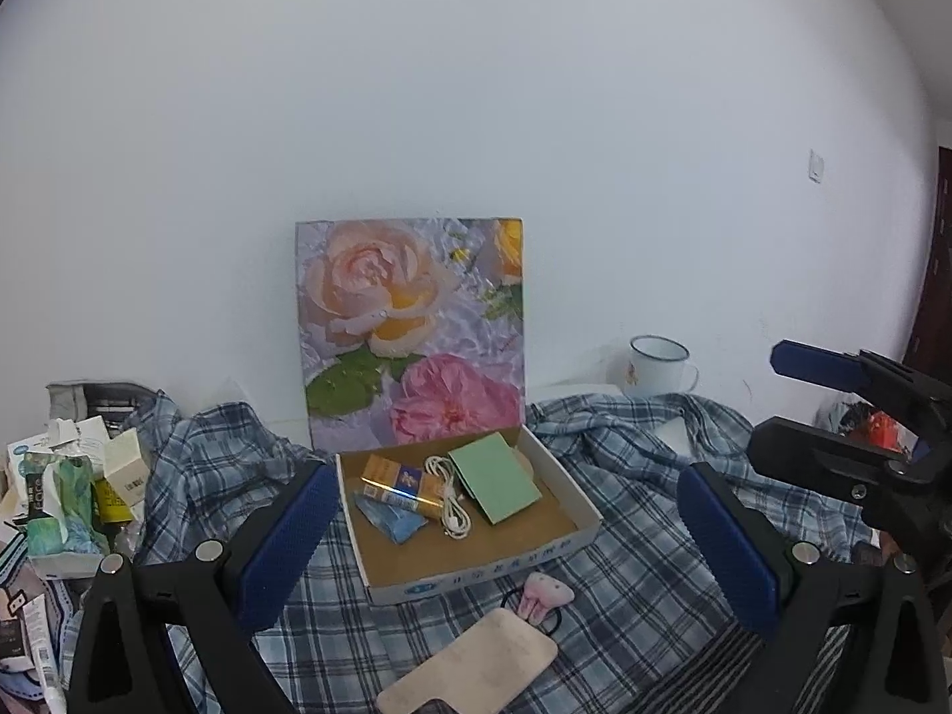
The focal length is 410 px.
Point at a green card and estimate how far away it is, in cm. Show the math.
Position in the image: (487, 465)
Edges: (471, 442), (517, 512)
Apparent size = √((517 - 471)² + (512 - 442)²) = 84 px
Real size ≈ 9.5 cm
Distance from the camera = focal length × real size / apparent size = 410 × 9.5 / 84 = 46.4 cm
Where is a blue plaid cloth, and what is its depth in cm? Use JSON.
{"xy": [647, 607], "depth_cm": 31.6}
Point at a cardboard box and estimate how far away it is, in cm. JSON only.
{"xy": [432, 565], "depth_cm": 35.5}
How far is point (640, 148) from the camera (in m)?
0.629
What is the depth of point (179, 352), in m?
0.446
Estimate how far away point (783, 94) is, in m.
0.717
